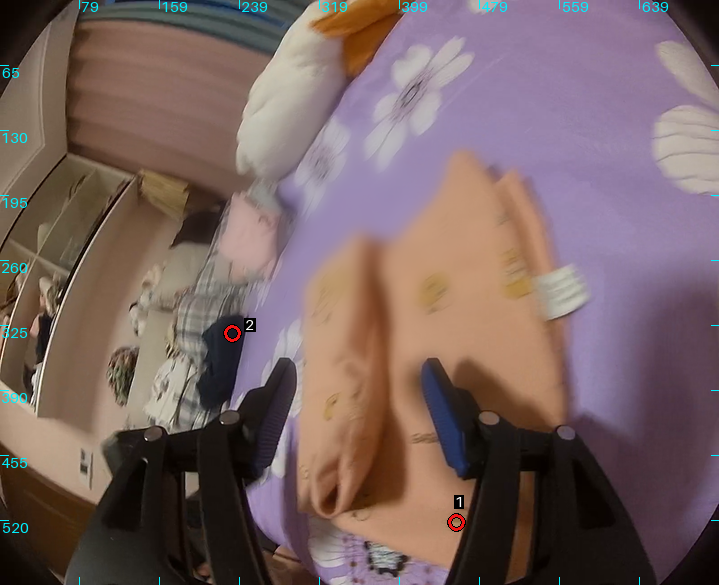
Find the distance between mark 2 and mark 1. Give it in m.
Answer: 0.850
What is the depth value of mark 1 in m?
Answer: 0.094
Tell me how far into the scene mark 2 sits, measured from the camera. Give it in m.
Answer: 0.811
